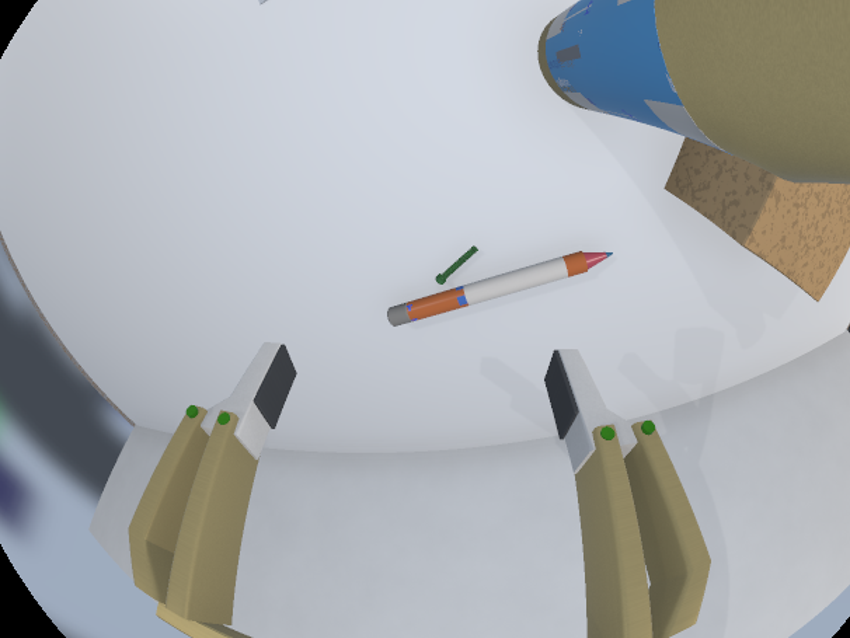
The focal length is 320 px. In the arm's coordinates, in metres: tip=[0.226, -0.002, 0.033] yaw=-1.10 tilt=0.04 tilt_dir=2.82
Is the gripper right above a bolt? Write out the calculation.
Bolt: at (456, 265)
Going straight down, the gripper lands at: (431, 255)
Offset right in the picture ≈ 0.014 m
Offset up in the picture ≈ -0.003 m
Picture right, in the arm's axes = (cos(yaw), sin(yaw)) = (cos(-1.10), sin(-1.10)) = (0.454, -0.891)
Picture up, in the arm's axes = (-sin(yaw), cos(yaw)) = (0.891, 0.454)
Move = offset right · picture right + offset up · picture up = 0.014 · (0.454, -0.891) + (-0.003) · (0.891, 0.454) = (0.004, -0.014) m
New position = tip + move = (0.226, -0.002) + (0.004, -0.014) = (0.230, -0.016) m
Distance to move = √(0.004² + (-0.014)²) = 0.015 m
Lined up (within 0.02 m)? 0.015 < 0.02, so yes
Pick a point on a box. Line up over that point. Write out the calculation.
Box: at (773, 212)
Going straight down, the gripper lands at: (431, 255)
Offset right in the picture ≈ 0.144 m
Offset up in the picture ≈ 0.074 m
Picture right, in the arm's axes = (cos(yaw), sin(yaw)) = (cos(-1.10), sin(-1.10)) = (0.454, -0.891)
Picture up, in the arm's axes = (-sin(yaw), cos(yaw)) = (0.891, 0.454)
Move = offset right · picture right + offset up · picture up = 0.144 · (0.454, -0.891) + 0.074 · (0.891, 0.454) = (0.131, -0.095) m
New position = tip + move = (0.226, -0.002) + (0.131, -0.095) = (0.357, -0.097) m
Distance to move = √(0.131² + (-0.095)²) = 0.162 m
Already lined up (within 0.02 m)? 0.162 ≥ 0.02, so no
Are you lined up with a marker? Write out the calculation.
Marker: at (495, 286)
Going straight down, the gripper lands at: (431, 255)
Offset right in the picture ≈ 0.037 m
Offset up in the picture ≈ -0.012 m
Picture right, in the arm's axes = (cos(yaw), sin(yaw)) = (cos(-1.10), sin(-1.10)) = (0.454, -0.891)
Picture up, in the arm's axes = (-sin(yaw), cos(yaw)) = (0.891, 0.454)
Move = offset right · picture right + offset up · picture up = 0.037 · (0.454, -0.891) + (-0.012) · (0.891, 0.454) = (0.006, -0.038) m
New position = tip + move = (0.226, -0.002) + (0.006, -0.038) = (0.232, -0.040) m
Distance to move = √(0.006² + (-0.038)²) = 0.038 m
Lined up (within 0.02 m)? 0.038 ≥ 0.02, so no
